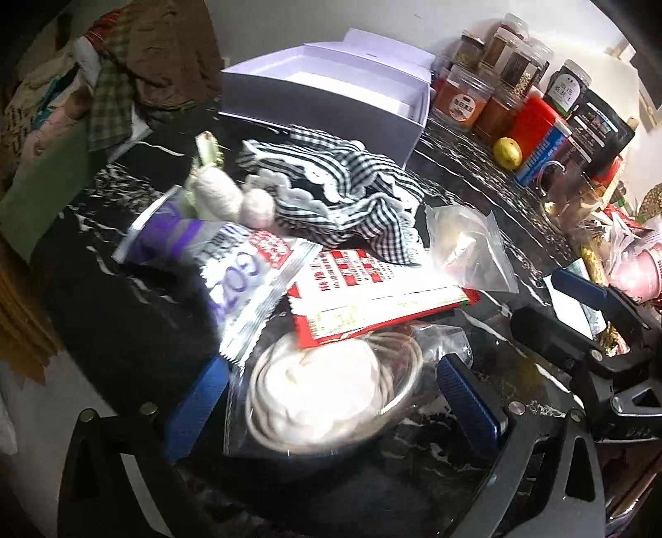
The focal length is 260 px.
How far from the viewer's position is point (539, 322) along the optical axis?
0.08 m

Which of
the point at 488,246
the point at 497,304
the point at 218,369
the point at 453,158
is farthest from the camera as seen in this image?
the point at 453,158

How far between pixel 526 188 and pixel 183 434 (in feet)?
1.71

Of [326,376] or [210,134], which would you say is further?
[210,134]

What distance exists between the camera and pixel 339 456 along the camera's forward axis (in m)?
0.12

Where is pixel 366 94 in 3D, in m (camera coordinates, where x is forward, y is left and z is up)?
(0.324, -0.058, 0.297)

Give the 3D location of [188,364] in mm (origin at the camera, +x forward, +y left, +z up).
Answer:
(120, 79, -47)

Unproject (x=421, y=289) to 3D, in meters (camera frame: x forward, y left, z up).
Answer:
(0.152, -0.057, -0.006)

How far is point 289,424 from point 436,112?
492 mm

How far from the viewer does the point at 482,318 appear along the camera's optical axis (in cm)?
17.6

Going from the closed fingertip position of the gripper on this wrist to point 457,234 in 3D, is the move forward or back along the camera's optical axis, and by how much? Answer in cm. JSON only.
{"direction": "forward", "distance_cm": 3.5}

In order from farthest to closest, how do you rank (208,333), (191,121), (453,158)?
(453,158), (191,121), (208,333)

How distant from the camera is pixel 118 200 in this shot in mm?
156

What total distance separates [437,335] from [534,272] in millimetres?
197

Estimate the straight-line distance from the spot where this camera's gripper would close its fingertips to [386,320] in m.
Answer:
0.03

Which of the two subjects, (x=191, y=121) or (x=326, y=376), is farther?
(x=191, y=121)

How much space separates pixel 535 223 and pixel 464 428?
0.35 metres

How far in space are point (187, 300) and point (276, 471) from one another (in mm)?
110

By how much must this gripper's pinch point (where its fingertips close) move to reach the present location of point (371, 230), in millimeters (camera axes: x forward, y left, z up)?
(8, -23, 63)

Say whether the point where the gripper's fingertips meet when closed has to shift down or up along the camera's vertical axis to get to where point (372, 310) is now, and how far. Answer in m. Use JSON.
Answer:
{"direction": "up", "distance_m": 0.019}

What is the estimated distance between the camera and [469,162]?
0.30 metres

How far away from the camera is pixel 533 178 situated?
292mm

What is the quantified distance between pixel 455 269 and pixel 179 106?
0.82 meters

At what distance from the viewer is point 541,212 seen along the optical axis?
30.1 cm

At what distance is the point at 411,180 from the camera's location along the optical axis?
13.6 cm

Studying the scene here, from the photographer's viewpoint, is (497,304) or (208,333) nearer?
(208,333)

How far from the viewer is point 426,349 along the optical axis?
5.04 inches
